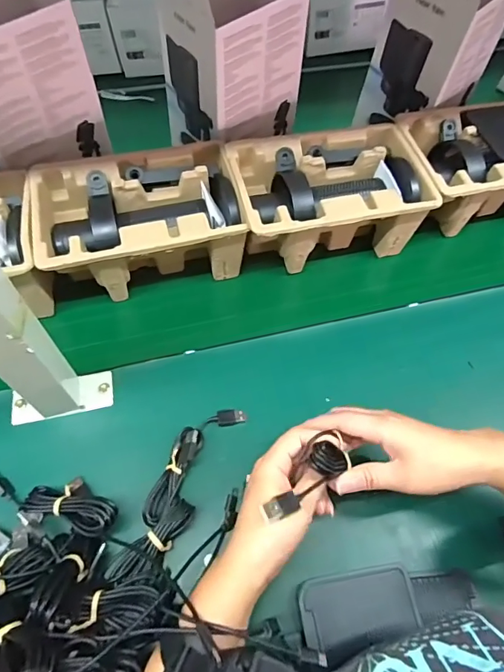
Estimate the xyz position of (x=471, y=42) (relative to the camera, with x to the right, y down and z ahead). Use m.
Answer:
(0.268, -0.362, 0.525)

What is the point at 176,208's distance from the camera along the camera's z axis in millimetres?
517

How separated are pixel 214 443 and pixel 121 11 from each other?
2.168 ft

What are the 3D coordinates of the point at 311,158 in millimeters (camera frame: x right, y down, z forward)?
(72, -217, 531)

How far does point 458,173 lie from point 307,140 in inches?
7.33

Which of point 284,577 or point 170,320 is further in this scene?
point 170,320

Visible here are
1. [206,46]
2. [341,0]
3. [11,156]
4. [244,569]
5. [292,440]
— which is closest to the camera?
[244,569]

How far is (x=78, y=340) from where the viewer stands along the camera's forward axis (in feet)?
1.809

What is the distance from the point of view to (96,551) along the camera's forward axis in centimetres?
40.2

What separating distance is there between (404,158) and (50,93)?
429mm

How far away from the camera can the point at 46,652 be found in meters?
0.323

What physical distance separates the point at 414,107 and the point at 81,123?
0.451 metres

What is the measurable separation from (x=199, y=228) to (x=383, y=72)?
1.252 ft

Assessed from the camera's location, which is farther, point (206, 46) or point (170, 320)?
point (170, 320)

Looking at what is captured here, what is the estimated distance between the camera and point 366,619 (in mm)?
404

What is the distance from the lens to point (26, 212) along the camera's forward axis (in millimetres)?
466

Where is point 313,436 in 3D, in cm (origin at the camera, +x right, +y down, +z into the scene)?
(5.2, 8.1, 39.0)

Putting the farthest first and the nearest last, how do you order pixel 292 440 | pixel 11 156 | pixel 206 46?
pixel 11 156 > pixel 206 46 > pixel 292 440

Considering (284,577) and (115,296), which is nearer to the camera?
(284,577)

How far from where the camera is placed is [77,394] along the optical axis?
0.484 meters

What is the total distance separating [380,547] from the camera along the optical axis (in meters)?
0.431

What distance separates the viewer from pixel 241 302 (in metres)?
0.604

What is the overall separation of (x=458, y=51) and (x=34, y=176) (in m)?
0.520
